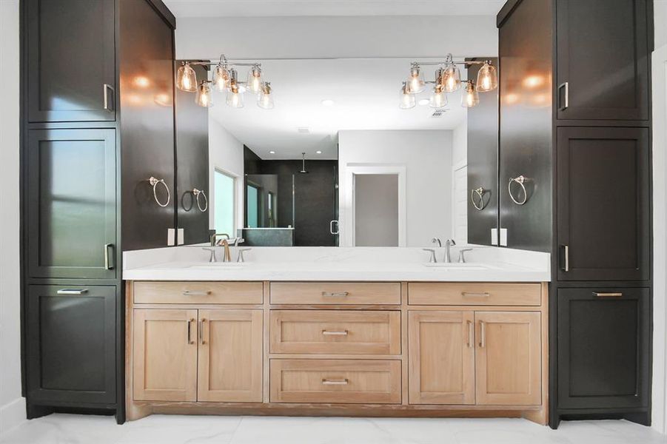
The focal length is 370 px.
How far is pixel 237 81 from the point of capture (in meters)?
2.45

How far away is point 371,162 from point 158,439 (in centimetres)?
200

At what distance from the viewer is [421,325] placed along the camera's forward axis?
6.29 ft

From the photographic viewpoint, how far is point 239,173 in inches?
102

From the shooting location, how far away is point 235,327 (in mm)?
1937

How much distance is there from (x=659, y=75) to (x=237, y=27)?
2.42 metres

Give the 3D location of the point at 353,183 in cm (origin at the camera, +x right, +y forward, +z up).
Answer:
(14, 254, 27)

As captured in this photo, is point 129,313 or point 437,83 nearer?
point 129,313

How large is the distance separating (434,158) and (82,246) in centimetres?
216

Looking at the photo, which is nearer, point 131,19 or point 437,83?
point 131,19

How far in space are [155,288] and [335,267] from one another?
98 centimetres

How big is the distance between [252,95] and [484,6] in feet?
5.27

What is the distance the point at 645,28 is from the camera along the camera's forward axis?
1889 mm

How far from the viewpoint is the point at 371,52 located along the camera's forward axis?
8.00 feet

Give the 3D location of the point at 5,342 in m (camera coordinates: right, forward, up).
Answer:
(-1.69, 1.89, -0.62)

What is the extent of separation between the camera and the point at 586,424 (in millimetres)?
1922

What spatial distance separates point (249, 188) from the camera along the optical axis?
2580mm

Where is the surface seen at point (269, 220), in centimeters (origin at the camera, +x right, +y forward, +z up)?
(-45, 254, 1)

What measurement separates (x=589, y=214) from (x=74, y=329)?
273 cm

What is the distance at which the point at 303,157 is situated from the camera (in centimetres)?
256

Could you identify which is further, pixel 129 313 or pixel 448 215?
pixel 448 215
